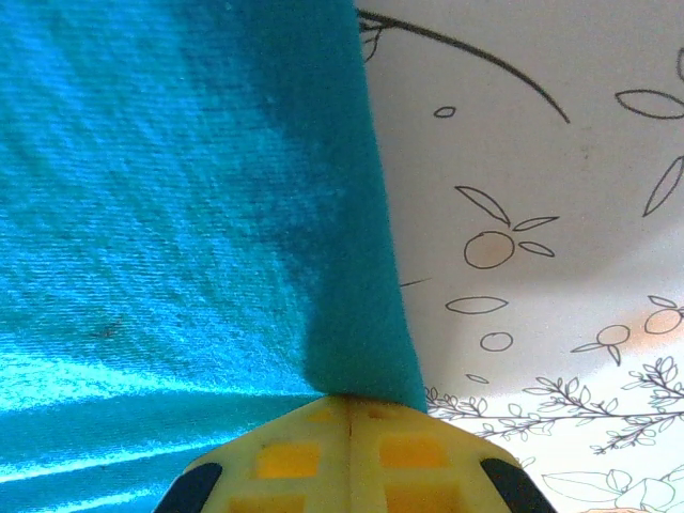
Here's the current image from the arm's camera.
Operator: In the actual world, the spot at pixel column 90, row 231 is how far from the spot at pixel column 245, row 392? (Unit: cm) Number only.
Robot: 4.3
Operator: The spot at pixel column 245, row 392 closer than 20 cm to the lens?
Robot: yes
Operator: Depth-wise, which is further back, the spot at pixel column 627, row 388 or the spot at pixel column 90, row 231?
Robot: spot at pixel column 627, row 388
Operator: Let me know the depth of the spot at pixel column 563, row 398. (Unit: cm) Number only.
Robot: 9.3
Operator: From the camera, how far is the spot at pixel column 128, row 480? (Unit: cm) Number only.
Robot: 10.4
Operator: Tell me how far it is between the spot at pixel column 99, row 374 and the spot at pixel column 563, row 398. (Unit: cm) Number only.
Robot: 9.8
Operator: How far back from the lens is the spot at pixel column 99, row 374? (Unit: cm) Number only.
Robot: 8.0
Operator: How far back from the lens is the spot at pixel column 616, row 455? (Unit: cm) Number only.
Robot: 10.5
